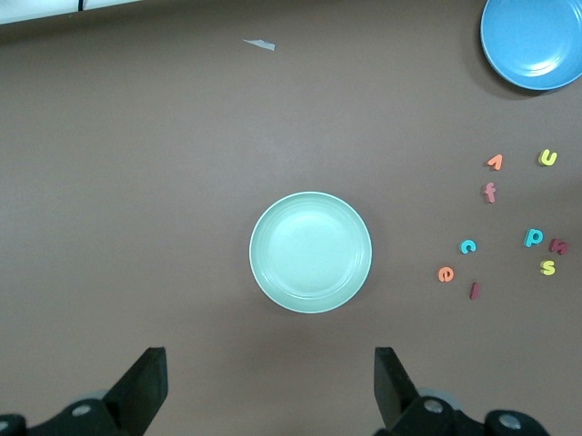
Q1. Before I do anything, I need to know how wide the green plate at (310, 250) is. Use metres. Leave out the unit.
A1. 0.197

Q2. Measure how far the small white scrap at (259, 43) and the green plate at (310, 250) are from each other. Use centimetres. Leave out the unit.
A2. 35.3

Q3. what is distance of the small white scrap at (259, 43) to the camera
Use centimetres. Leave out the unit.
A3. 57.9

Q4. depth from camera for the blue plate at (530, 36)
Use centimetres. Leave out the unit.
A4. 57.7

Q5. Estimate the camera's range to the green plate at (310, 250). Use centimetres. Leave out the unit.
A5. 58.7

